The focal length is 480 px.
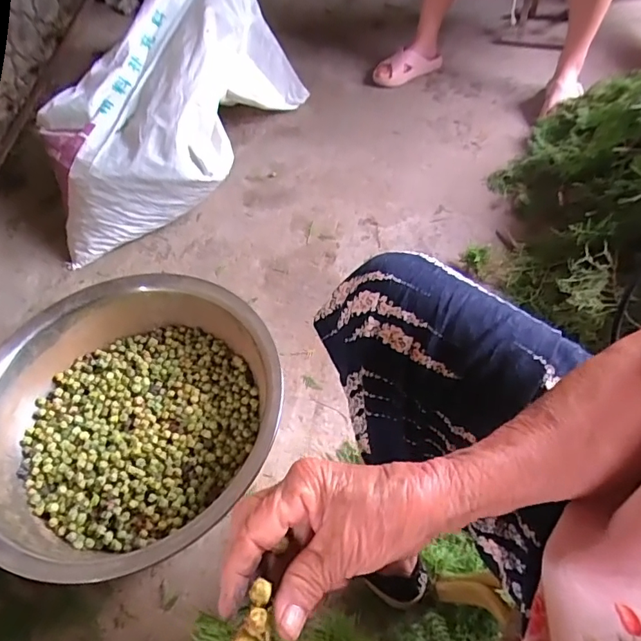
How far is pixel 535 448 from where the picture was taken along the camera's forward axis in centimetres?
28.4

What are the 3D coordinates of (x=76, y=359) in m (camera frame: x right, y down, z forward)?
(-0.419, 0.066, 0.813)

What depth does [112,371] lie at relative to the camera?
0.802 m

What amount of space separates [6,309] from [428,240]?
87.6cm

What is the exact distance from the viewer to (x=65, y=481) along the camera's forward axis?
702 mm

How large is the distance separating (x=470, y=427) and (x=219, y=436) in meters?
0.437

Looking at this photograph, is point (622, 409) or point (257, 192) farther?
point (257, 192)

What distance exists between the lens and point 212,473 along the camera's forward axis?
2.311 feet

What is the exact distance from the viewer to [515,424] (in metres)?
0.305

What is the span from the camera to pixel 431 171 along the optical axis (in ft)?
3.693

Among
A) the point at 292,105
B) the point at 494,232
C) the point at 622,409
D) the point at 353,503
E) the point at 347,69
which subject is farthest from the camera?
the point at 347,69

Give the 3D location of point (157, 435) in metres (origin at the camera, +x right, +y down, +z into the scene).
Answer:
(-0.251, 0.177, 0.740)

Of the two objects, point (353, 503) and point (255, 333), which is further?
point (255, 333)

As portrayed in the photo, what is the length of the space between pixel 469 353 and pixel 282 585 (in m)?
0.243

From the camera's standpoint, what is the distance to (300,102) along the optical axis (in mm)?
1257

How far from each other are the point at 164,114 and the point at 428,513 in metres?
0.927

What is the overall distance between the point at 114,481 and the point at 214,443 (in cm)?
14.9

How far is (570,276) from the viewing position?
845 mm

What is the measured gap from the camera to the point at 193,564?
0.691 meters

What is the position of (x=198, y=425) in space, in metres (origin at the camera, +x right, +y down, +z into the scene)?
(-0.191, 0.164, 0.749)

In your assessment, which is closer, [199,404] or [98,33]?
[199,404]

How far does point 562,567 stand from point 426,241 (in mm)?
795

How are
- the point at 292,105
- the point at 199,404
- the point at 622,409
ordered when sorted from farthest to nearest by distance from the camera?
the point at 292,105
the point at 199,404
the point at 622,409
